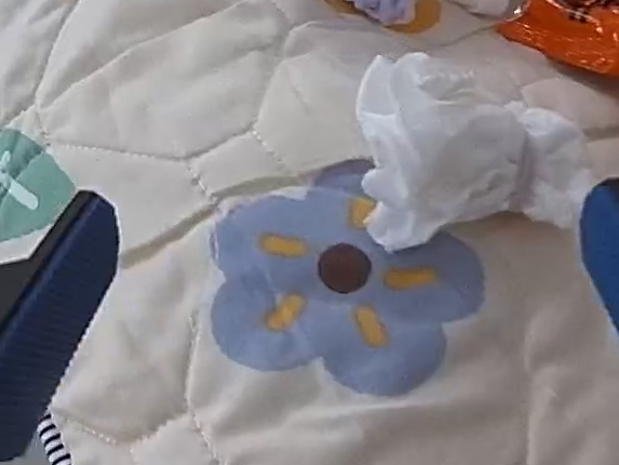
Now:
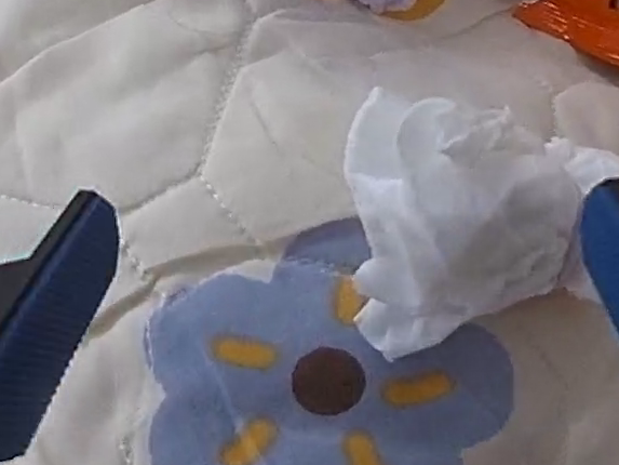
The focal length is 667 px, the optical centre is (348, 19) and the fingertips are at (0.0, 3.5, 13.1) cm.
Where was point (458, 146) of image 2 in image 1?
[428, 83]
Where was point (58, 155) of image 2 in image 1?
[145, 118]
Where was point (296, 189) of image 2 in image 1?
[322, 138]
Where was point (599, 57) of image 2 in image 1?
[564, 61]
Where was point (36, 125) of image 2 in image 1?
[127, 99]
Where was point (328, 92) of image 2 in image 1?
[346, 75]
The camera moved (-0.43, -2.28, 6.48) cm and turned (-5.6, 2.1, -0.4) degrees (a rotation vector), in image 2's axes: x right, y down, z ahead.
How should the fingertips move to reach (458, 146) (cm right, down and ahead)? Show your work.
Same point in image 1: (428, 83)
Lens distortion: small
Without the rotation = (428, 83) rotated by (5.6, -2.1, 0.4) degrees = (403, 18)
Disparity in y = 18 - 146 = -128 px
Pixels from centre = 18 - 19 = -1 px
Depth = (focal length * move down - pixels from centre * move ahead) / disparity = (667 * (-2.28) - (-1) * 6.48) / (-128) = (-1520.76 - (-6.48)) / (-128) = -1514.28 / (-128) = 11.8 cm
Right of the camera = (x - centre x) * depth / focal length = (458 - 348) * 11.8 / 667 = 1.9 cm
Down from the camera = (y - centre y) * depth / focal length = (146 - 19) * 11.8 / 667 = 2.2 cm
Offset = (right, down, depth) - fingertips = (1.9, 2.2, 11.8) - (0.0, 3.5, 13.1) = (1.9, -1.3, -1.3) cm
If I closed now, would that point be between the fingertips? maybe
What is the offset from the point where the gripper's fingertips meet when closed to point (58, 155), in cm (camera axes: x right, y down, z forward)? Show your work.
Same point in image 1: (145, 118)
Lens distortion: large, but it has little effect on this depth
Without the rotation = (145, 118) rotated by (5.6, -2.1, 0.4) degrees = (120, 51)
Disparity in y = 51 - 155 = -104 px
Pixels from centre = 51 - 19 = 32 px
Depth = (focal length * move down - pixels from centre * move ahead) / disparity = (667 * (-2.28) - 32 * 6.48) / (-104) = (-1520.76 - 207.36) / (-104) = -1728.12 / (-104) = 16.6 cm
Right of the camera ~ -7.9 cm
Down from the camera ~ 3.7 cm
Offset = (right, down, depth) - fingertips = (-7.9, 3.7, 16.6) - (0.0, 3.5, 13.1) = (-7.9, 0.2, 3.5) cm
If I closed now, would that point be between the fingertips? no
